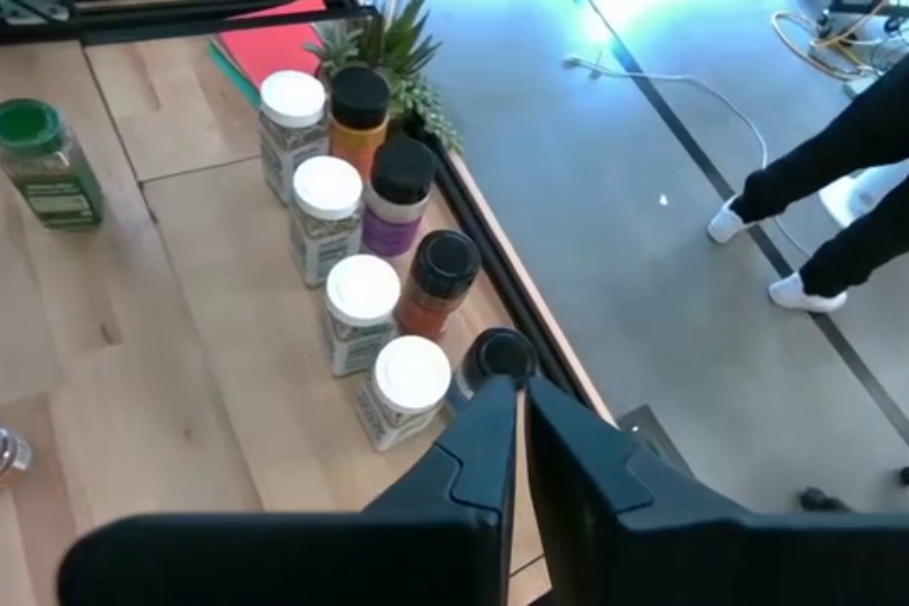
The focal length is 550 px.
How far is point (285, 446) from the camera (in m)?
0.38
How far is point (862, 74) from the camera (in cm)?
249.8
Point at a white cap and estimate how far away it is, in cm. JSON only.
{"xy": [293, 91], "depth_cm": 39.5}
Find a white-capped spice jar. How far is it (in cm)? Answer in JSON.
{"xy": [327, 221], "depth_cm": 37.4}
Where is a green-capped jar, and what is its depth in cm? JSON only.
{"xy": [46, 165], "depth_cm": 38.9}
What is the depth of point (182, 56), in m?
0.57
